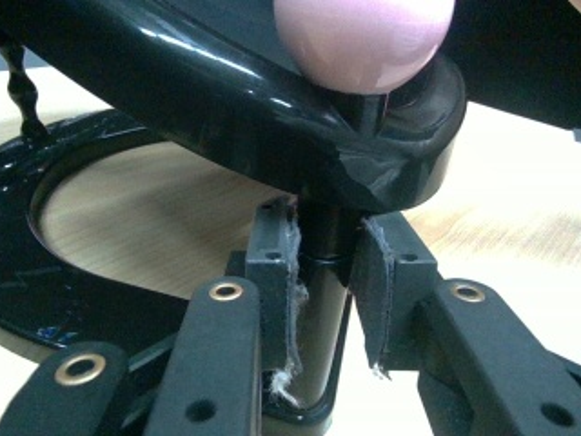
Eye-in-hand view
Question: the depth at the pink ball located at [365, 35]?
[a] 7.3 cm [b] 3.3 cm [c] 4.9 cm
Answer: a

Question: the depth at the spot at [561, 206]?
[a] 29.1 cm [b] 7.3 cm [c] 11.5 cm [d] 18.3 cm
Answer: a

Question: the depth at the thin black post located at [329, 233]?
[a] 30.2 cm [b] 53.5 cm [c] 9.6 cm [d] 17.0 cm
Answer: c

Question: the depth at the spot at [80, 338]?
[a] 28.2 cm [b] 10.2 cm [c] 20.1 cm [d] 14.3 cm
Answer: d

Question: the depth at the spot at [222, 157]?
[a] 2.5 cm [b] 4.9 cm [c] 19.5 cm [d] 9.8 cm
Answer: d

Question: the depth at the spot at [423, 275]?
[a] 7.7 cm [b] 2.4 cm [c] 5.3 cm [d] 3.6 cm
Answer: a

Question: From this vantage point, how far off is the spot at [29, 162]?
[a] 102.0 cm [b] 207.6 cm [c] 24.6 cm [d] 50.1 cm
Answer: c

